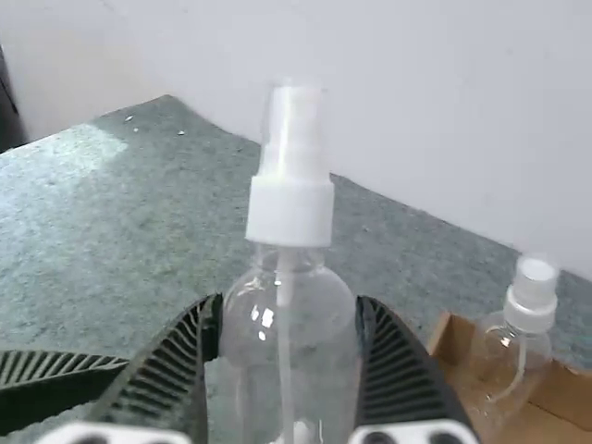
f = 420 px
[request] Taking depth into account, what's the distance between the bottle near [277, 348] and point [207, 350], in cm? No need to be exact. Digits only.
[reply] 2
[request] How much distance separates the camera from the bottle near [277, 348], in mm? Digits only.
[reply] 118
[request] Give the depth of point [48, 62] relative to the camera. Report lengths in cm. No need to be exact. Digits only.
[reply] 86
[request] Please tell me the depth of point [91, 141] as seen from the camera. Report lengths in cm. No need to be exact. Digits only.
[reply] 56
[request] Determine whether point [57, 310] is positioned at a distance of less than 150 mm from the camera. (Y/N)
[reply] N
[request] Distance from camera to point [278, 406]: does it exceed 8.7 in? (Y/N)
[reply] N
